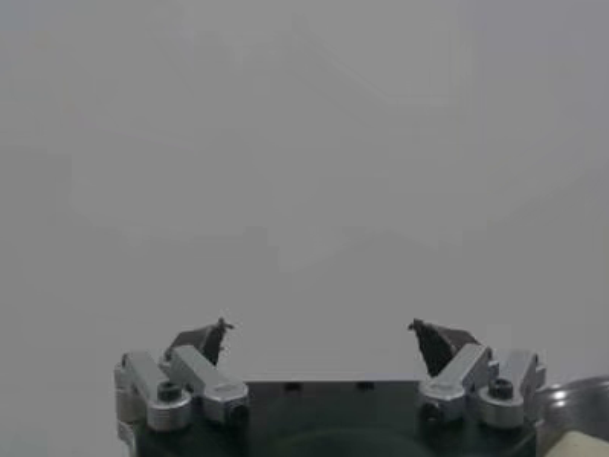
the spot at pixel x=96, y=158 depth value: 551 millimeters
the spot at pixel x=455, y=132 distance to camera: 605 millimeters
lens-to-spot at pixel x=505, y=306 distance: 620 millimeters
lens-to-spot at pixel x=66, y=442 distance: 567 millimeters
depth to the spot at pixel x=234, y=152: 570 millimeters
